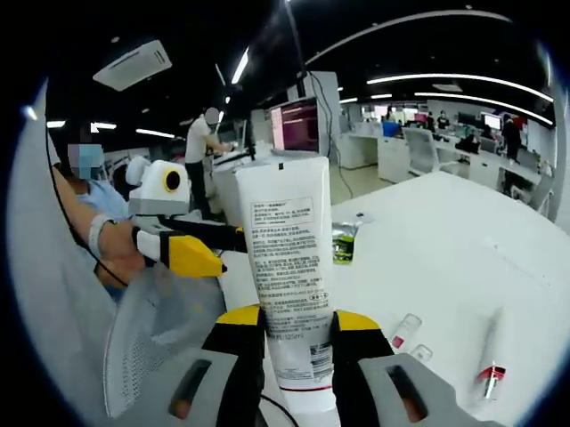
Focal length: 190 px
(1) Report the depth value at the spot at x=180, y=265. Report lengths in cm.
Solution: The photo places the spot at x=180, y=265 at a depth of 12.0 cm.
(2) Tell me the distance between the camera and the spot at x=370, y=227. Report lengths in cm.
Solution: The spot at x=370, y=227 sits 46.0 cm from the camera.
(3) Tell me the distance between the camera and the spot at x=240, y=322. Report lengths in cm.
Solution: The camera's distance to the spot at x=240, y=322 comes out to 8.4 cm.
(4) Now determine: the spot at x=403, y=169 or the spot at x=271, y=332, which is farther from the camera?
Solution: In terms of distance to the camera, between the spot at x=403, y=169 and the spot at x=271, y=332 the larger belongs to the spot at x=403, y=169.
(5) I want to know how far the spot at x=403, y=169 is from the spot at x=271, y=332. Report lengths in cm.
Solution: The Euclidean distance from the spot at x=403, y=169 to the spot at x=271, y=332 measures 275.5 cm.
